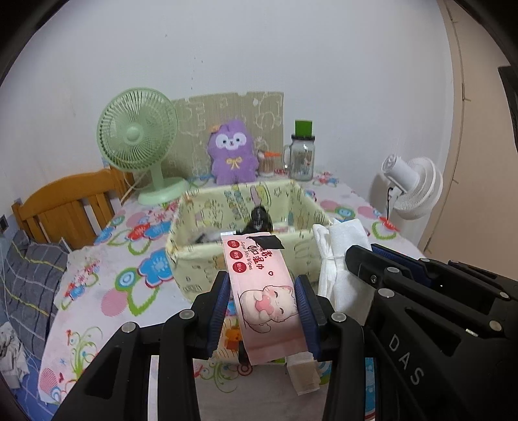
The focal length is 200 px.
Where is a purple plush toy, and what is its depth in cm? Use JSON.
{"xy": [233, 152], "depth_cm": 53.6}
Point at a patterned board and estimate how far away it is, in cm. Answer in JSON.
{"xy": [227, 113], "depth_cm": 57.1}
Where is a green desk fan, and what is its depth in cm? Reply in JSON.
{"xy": [138, 146], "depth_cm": 37.1}
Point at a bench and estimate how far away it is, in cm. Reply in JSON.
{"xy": [97, 291], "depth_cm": 24.4}
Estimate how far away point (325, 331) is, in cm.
6.9
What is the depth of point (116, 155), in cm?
36.8
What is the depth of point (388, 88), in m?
0.56
